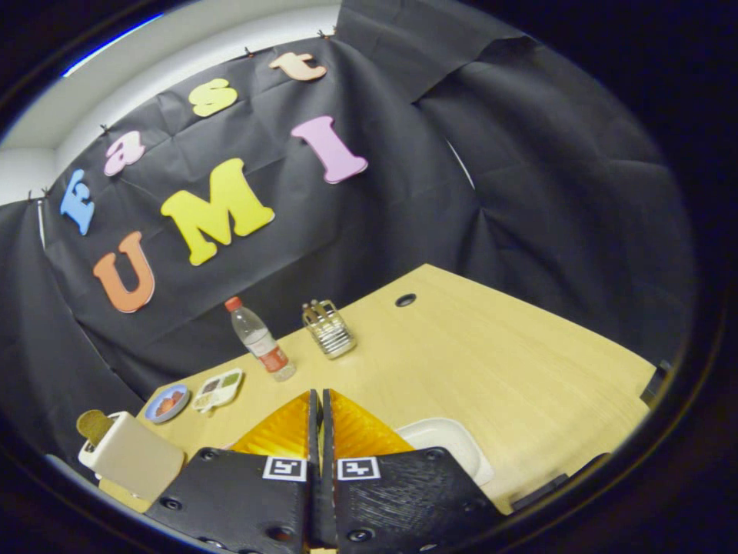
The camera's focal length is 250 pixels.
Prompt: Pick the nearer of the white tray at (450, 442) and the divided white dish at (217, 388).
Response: I'd say the white tray.

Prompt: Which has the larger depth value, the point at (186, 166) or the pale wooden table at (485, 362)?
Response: It's the point at (186, 166).

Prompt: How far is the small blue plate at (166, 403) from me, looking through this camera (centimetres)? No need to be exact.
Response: The small blue plate at (166, 403) sits about 47 centimetres away.

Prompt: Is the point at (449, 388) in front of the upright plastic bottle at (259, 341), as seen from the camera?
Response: yep

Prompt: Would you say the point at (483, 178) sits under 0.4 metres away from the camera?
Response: nope

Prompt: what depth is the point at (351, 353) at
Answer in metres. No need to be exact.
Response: That's 0.51 metres.

